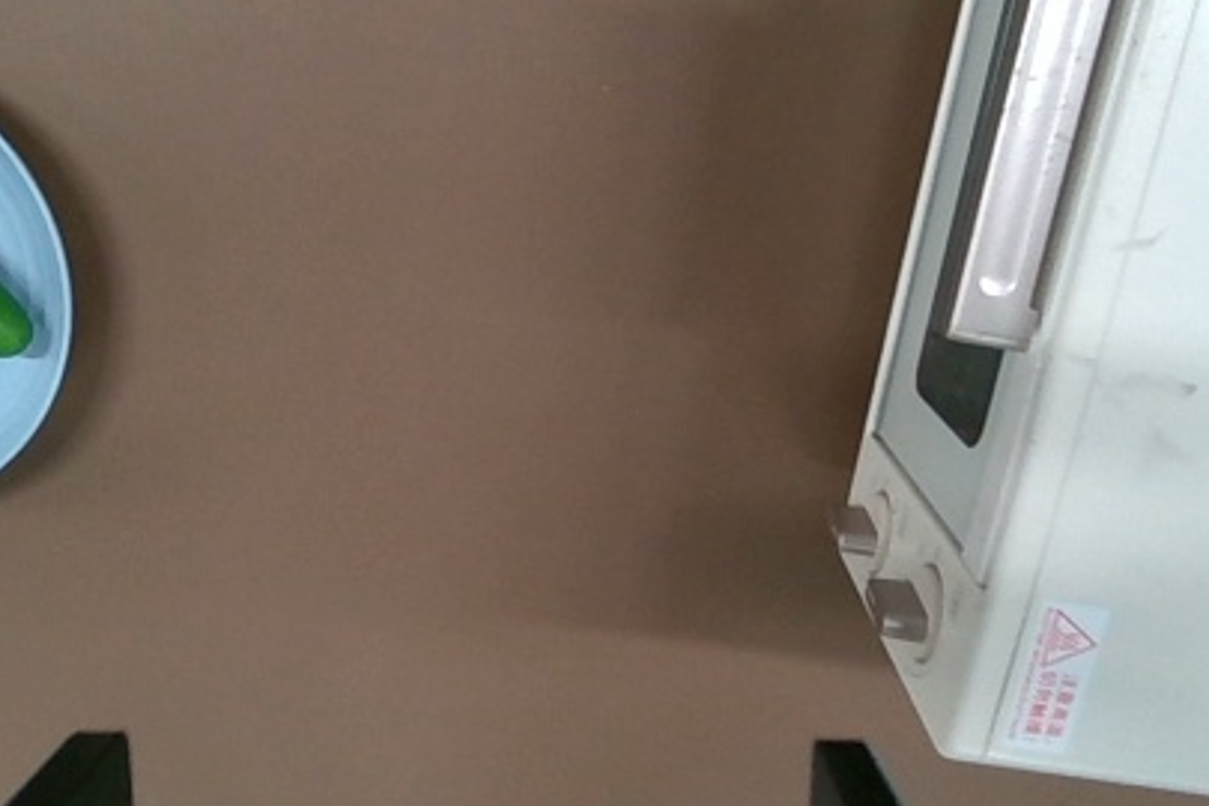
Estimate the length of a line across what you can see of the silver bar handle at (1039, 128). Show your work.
True size ≈ 2.3 cm
Edges: (998, 118), (1073, 138)
Size in the image = √((1073 - 998)² + (138 - 118)²) = 78 px
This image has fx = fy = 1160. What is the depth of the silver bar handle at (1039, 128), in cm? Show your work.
Distance = focal length × true size / size in the image = 1160 × 2.3 / 78 = 34.2 cm
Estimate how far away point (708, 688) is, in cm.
61.1
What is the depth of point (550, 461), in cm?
58.0
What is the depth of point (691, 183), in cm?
54.6
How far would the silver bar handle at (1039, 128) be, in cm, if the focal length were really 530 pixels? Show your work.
Distance = focal length × true size / size in the image = 530 × 2.3 / 78 = 15.6 cm
